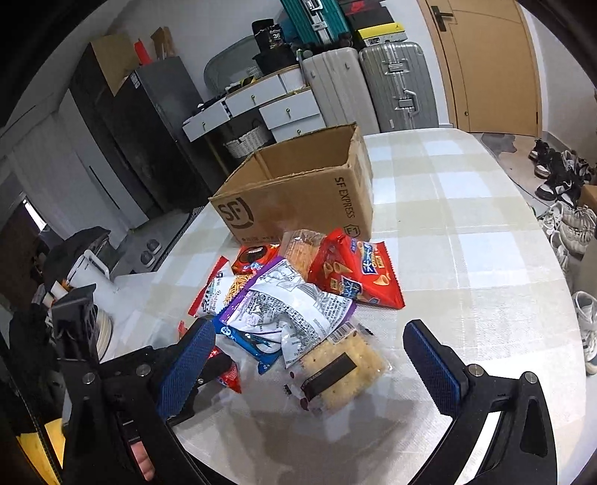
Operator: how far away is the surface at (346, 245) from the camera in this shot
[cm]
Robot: 20.8
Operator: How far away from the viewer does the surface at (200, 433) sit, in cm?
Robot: 18.5
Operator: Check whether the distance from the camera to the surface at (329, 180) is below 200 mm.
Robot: No
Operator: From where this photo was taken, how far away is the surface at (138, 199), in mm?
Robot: 2299
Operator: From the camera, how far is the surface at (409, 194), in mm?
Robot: 336
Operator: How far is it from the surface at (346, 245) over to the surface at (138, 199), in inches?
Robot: 124.5
